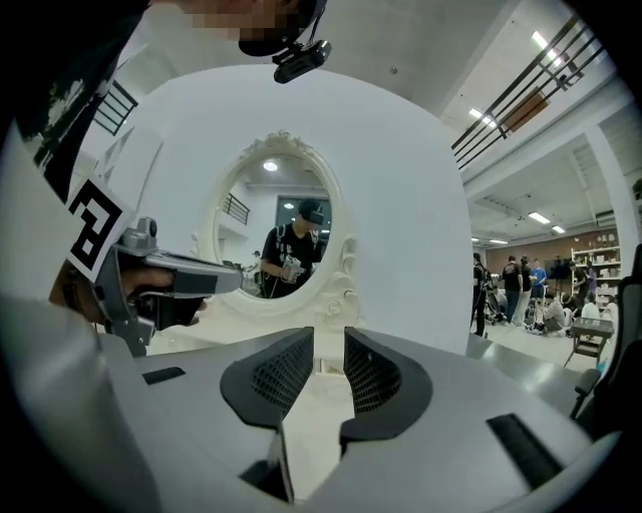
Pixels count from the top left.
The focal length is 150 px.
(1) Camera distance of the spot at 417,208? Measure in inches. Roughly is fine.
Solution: 20
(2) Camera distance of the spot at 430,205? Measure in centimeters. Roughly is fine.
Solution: 52
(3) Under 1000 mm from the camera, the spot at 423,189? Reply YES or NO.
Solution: YES.
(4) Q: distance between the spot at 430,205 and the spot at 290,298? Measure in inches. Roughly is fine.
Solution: 25
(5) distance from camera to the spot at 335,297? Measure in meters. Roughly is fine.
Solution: 0.46
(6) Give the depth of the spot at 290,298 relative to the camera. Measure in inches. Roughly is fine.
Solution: 18
